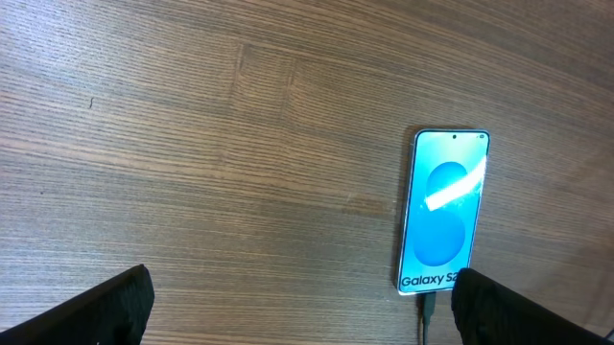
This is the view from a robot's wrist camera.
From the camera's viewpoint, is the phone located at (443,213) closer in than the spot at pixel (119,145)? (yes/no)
no
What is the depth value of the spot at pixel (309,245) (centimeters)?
about 25.1 centimeters
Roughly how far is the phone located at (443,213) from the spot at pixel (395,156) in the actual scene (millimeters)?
about 67 millimeters
